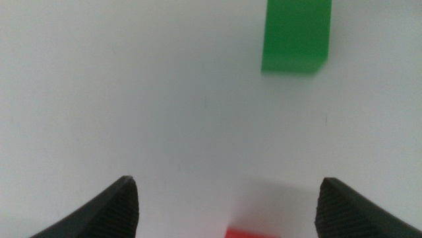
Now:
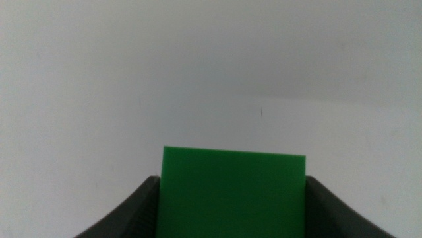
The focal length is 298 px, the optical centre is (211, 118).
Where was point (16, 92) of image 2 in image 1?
[91, 99]
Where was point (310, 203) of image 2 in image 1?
on the gripper
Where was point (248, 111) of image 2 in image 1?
[310, 129]
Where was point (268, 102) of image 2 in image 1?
[333, 121]
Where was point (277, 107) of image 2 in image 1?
[343, 127]
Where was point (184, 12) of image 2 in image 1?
[249, 24]
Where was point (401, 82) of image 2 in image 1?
out of view
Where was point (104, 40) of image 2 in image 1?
[170, 52]
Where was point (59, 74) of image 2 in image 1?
[128, 84]
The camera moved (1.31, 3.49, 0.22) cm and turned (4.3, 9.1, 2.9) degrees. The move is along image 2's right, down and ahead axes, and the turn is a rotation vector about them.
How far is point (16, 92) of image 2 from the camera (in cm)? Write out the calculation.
In image 1: (91, 99)
Lens distortion: small
With the camera's turn undone = (91, 99) rotated by (-4.3, -9.1, -2.9) degrees = (32, 129)
Parallax in y = 129 − 92 = 37 px
Pixels from centre = 129 − 118 = 11 px
Depth = (focal length × move down − pixels from centre × move ahead) ÷ parallax = (298 × 3.49 − 11 × 0.22) ÷ 37 = (1040.02 − 2.42) ÷ 37 = 1037.6 ÷ 37 = 28.0 cm
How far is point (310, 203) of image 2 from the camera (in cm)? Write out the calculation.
In image 1: it moves with the camera, so can't triangulate
Depth ≈ 10.1 cm
